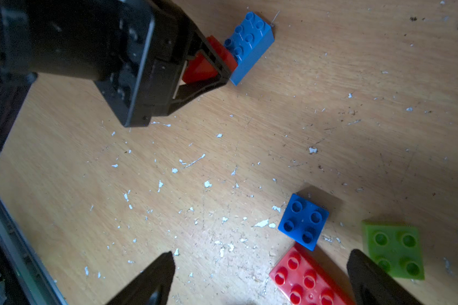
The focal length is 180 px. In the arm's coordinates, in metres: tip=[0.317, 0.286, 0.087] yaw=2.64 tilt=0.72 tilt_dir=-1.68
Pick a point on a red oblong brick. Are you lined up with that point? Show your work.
Red oblong brick: pixel (314, 286)
Where the gripper would land, going straight down: (283, 232)
Error right in the image: about 0.027 m
Error up in the image: about -0.030 m
Image right, in the arm's axes = (cos(yaw), sin(yaw)) = (cos(2.64), sin(2.64)) = (-0.877, 0.481)
Image up, in the arm's axes = (-sin(yaw), cos(yaw)) = (-0.481, -0.877)
Move = error right * image right + error up * image up = 0.027 * (-0.877, 0.481) + (-0.030) * (-0.481, -0.877) = (-0.009, 0.039) m
New position = tip + move = (0.317, 0.286) + (-0.009, 0.039) = (0.308, 0.325) m
Length of the move = sqrt((-0.009)^2 + 0.039^2) = 0.040 m
Lined up (within 0.02 m)? 0.040 >= 0.02, so no
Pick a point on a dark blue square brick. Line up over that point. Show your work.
Dark blue square brick: pixel (302, 221)
Where the gripper would land, going straight down: (283, 232)
Error right in the image: about 0.019 m
Error up in the image: about 0.013 m
Image right, in the arm's axes = (cos(yaw), sin(yaw)) = (cos(2.64), sin(2.64)) = (-0.877, 0.481)
Image up, in the arm's axes = (-sin(yaw), cos(yaw)) = (-0.481, -0.877)
Move = error right * image right + error up * image up = 0.019 * (-0.877, 0.481) + 0.013 * (-0.481, -0.877) = (-0.023, -0.002) m
New position = tip + move = (0.317, 0.286) + (-0.023, -0.002) = (0.294, 0.284) m
Length of the move = sqrt((-0.023)^2 + (-0.002)^2) = 0.023 m
Lined up before the move (within 0.02 m)? 0.023 >= 0.02, so no
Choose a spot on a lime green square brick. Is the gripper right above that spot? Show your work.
Lime green square brick: pixel (393, 249)
Where the gripper would land, going straight down: (283, 232)
Error right in the image: about 0.079 m
Error up in the image: about -0.001 m
Image right, in the arm's axes = (cos(yaw), sin(yaw)) = (cos(2.64), sin(2.64)) = (-0.877, 0.481)
Image up, in the arm's axes = (-sin(yaw), cos(yaw)) = (-0.481, -0.877)
Move = error right * image right + error up * image up = 0.079 * (-0.877, 0.481) + (-0.001) * (-0.481, -0.877) = (-0.069, 0.039) m
New position = tip + move = (0.317, 0.286) + (-0.069, 0.039) = (0.248, 0.325) m
Length of the move = sqrt((-0.069)^2 + 0.039^2) = 0.079 m
Lined up (within 0.02 m)? 0.079 >= 0.02, so no
